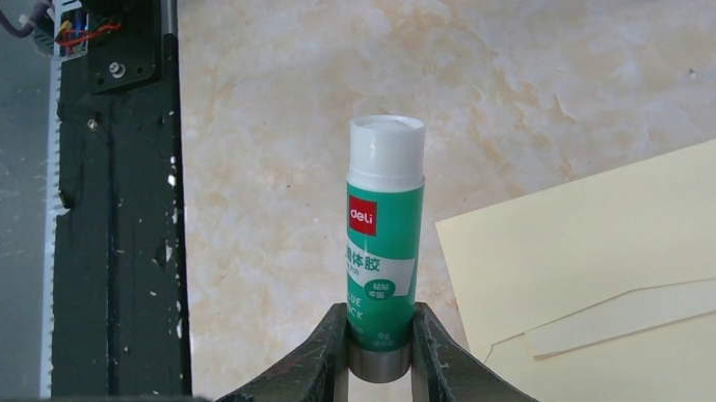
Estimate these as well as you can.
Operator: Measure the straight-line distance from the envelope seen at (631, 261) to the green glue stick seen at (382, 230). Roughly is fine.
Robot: 10in
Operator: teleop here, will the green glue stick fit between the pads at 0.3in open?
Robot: nope
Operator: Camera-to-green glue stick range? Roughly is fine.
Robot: 4in
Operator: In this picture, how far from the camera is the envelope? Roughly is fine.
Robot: 12in
